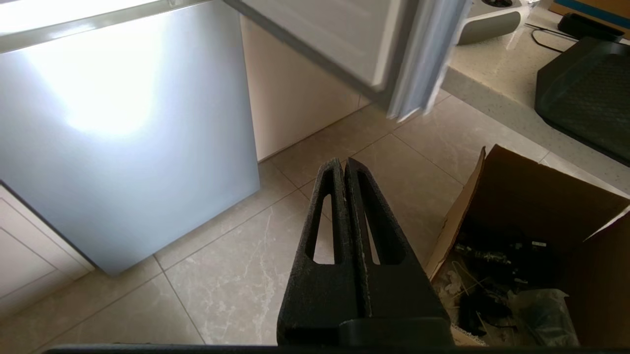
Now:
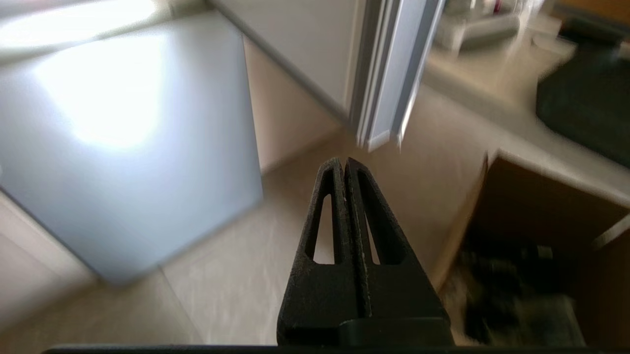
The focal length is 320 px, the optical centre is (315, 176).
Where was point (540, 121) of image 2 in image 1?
[538, 116]
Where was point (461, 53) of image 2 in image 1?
[460, 47]
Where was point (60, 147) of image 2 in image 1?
[55, 135]
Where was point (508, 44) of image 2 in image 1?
[508, 39]
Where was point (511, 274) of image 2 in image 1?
[505, 267]
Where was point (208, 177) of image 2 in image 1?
[205, 167]
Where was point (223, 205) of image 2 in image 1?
[219, 196]
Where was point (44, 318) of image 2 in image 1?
[40, 306]
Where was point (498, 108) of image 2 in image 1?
[497, 102]
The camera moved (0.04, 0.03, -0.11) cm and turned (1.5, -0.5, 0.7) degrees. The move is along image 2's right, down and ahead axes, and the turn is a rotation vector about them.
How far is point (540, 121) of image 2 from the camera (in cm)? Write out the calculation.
Same point in image 1: (538, 116)
Lens distortion: small
With the camera's turn undone = (538, 116) rotated by (-1.5, 0.5, -0.7) degrees = (540, 122)
Disparity in y = 122 − 121 = 1 px, too small to triangulate
Depth by eye ≈ 43.3 cm
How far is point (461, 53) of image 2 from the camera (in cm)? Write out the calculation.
Same point in image 1: (460, 47)
Lens distortion: small
With the camera's turn undone = (460, 47) rotated by (-1.5, 0.5, -0.7) degrees = (460, 54)
Disparity in x = 460 − 461 = -1 px, too small to triangulate
Depth by eye ≈ 53.5 cm
